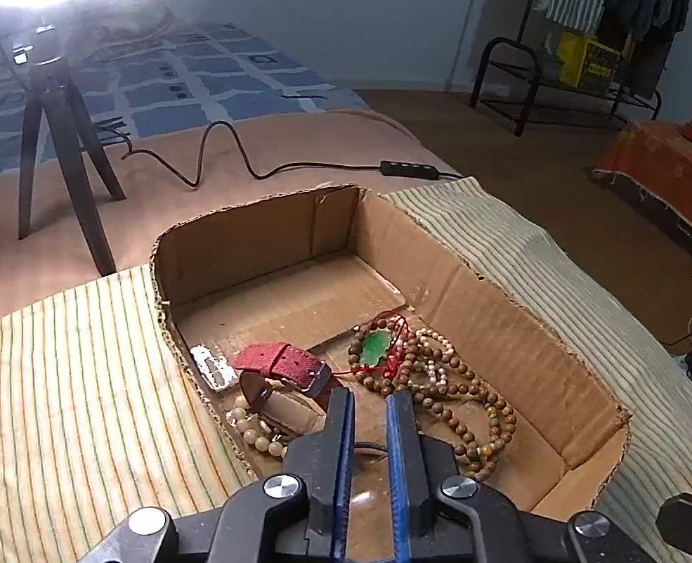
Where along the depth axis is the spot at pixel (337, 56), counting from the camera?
~165.0 cm
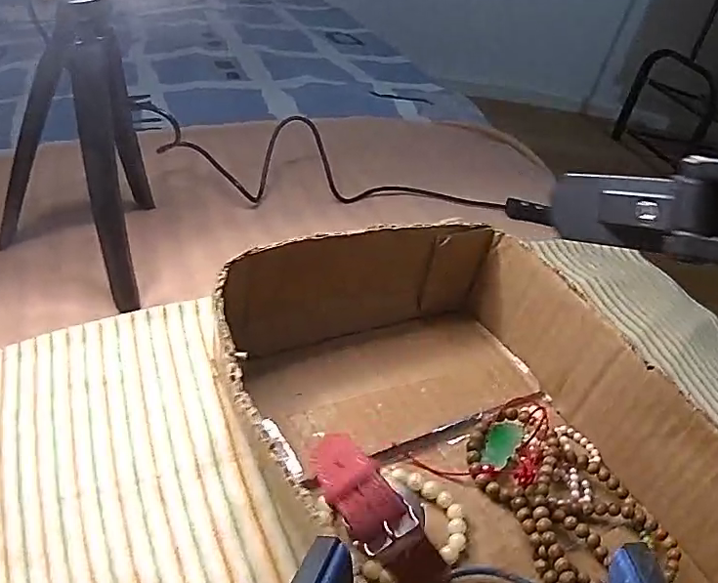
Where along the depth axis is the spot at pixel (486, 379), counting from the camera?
~31.2 cm
